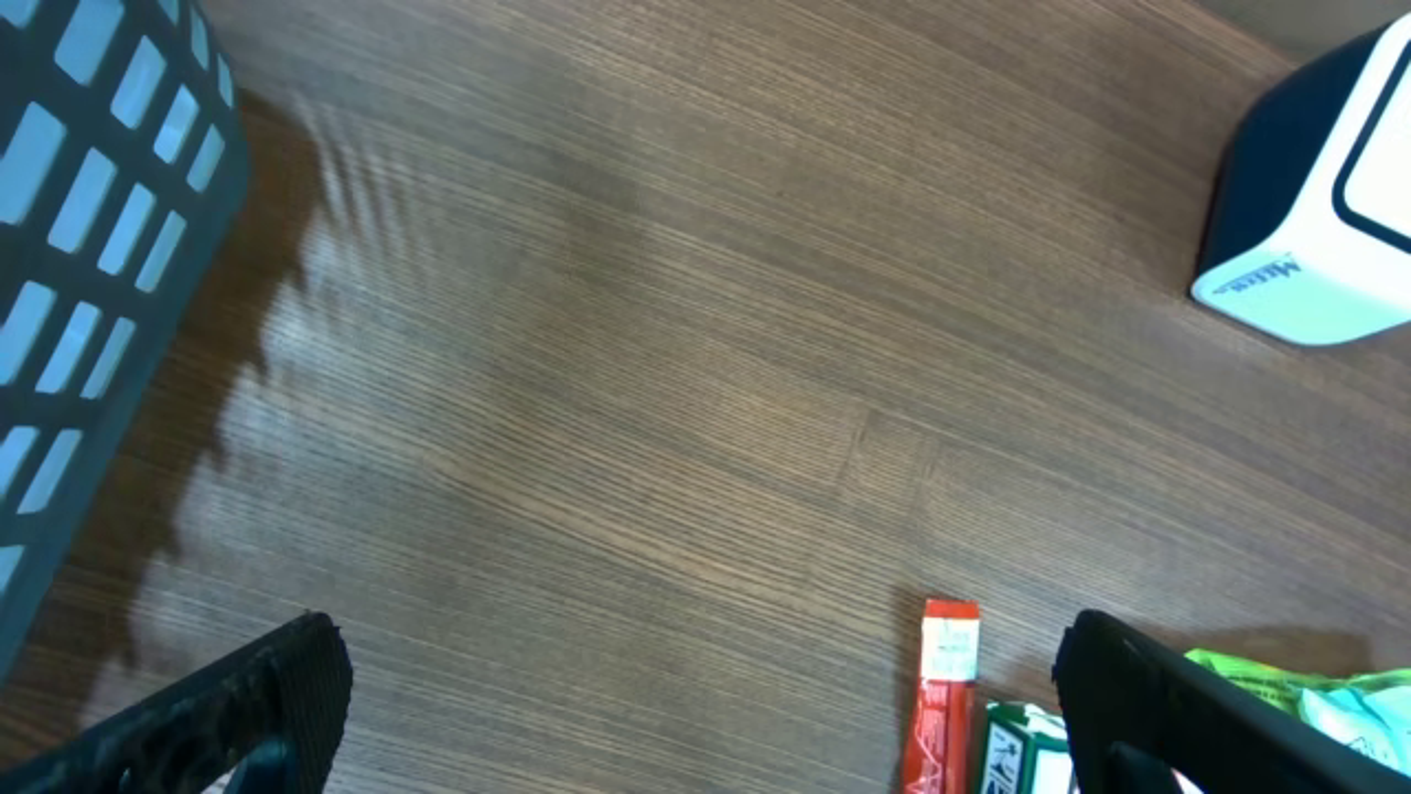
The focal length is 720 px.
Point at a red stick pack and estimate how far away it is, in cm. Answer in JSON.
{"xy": [938, 739], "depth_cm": 30.5}
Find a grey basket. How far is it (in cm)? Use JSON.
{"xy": [124, 162], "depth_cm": 19.3}
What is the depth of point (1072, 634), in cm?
9.2
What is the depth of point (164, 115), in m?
0.204
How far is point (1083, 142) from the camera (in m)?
0.360
